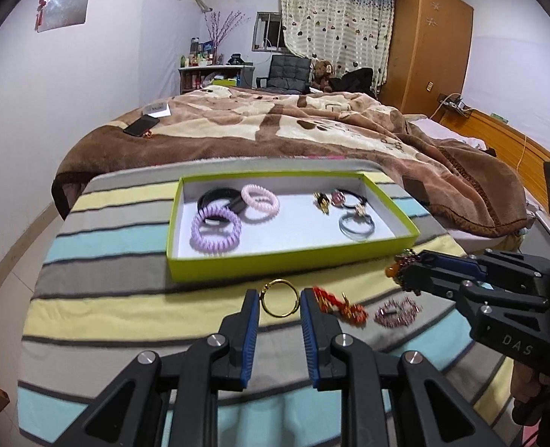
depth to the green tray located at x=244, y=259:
193mm.
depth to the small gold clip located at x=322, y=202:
307mm.
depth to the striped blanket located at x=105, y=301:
164mm.
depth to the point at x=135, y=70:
1333mm.
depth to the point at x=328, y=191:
349mm.
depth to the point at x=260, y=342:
162mm.
